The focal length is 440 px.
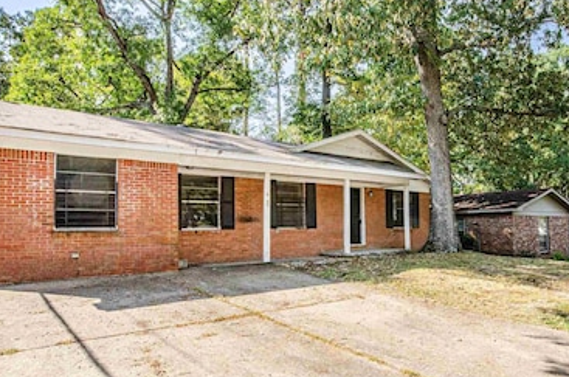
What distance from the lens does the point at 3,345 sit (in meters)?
5.13

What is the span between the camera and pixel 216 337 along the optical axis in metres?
5.18

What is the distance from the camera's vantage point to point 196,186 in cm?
1145

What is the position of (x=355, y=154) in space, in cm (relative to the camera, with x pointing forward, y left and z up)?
(1559, -264, 122)

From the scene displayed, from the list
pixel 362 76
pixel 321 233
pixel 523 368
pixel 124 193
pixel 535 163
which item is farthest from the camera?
pixel 535 163

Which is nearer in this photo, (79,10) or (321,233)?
(321,233)

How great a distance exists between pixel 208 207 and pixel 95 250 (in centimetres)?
298

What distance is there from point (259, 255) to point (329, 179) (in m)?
3.14

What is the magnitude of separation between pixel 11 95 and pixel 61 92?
2212 mm

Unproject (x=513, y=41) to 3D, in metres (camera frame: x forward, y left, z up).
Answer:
(12.84, -7.19, 4.63)

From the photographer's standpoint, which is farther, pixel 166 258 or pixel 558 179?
pixel 558 179

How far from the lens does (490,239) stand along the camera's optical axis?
18.4m

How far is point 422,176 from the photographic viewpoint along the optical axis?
1515 cm

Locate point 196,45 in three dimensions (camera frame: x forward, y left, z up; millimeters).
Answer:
(23443, 4232, 7143)

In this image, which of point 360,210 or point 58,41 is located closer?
point 360,210

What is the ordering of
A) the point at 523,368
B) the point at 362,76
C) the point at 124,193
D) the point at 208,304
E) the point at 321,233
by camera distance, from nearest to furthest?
the point at 523,368
the point at 208,304
the point at 124,193
the point at 321,233
the point at 362,76

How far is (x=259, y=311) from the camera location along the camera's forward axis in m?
6.42

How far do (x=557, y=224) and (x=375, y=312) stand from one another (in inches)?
671

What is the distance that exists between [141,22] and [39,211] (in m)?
16.7

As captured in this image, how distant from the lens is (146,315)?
20.3 ft

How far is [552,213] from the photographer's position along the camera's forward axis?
18.7 meters

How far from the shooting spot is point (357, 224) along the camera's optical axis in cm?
1448

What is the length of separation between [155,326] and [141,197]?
455 centimetres
